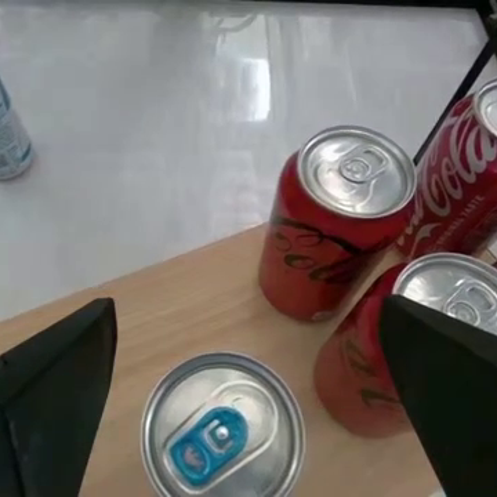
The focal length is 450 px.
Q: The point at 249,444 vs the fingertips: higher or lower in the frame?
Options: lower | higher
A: lower
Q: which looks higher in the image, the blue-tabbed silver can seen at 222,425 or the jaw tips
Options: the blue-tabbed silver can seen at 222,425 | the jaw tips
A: the jaw tips
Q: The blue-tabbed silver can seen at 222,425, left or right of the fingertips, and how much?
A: Left by 0.2 inches.
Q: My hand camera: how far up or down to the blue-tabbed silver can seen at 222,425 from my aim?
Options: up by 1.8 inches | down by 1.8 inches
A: down by 1.8 inches
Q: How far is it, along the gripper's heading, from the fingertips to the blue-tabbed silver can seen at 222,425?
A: 0.7 inches.
